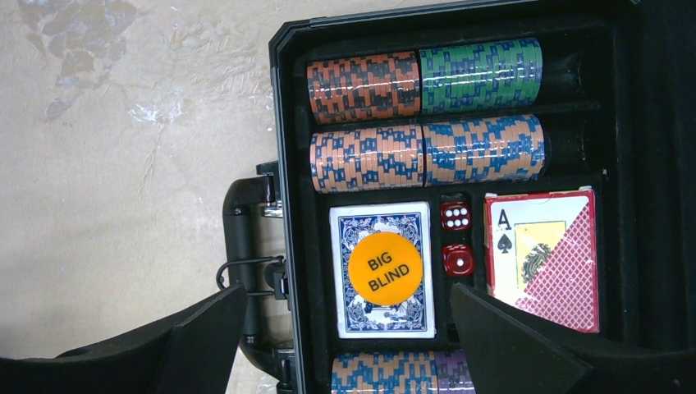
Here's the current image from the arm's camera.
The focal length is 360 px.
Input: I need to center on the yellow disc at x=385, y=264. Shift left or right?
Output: Right, I think.
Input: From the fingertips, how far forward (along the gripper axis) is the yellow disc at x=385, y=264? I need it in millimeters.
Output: 61 mm ahead.
